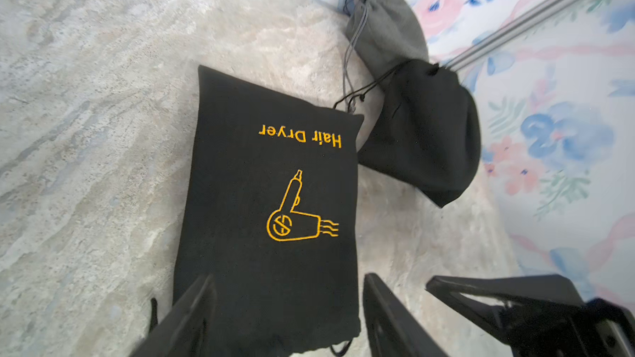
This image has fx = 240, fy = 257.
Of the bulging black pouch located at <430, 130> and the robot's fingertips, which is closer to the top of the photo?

The bulging black pouch located at <430, 130> is nearer the top of the photo than the robot's fingertips.

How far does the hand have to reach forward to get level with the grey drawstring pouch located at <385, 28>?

Around 38.1 centimeters to go.

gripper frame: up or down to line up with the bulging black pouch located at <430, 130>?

In the end effector's frame, the vertical direction toward the bulging black pouch located at <430, 130> is down.

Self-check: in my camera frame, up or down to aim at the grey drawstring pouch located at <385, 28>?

Head up to aim at the grey drawstring pouch located at <385, 28>.

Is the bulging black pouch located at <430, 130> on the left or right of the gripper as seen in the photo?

The bulging black pouch located at <430, 130>? right.

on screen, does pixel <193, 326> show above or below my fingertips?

Pixel <193, 326> appears below the fingertips in the image.

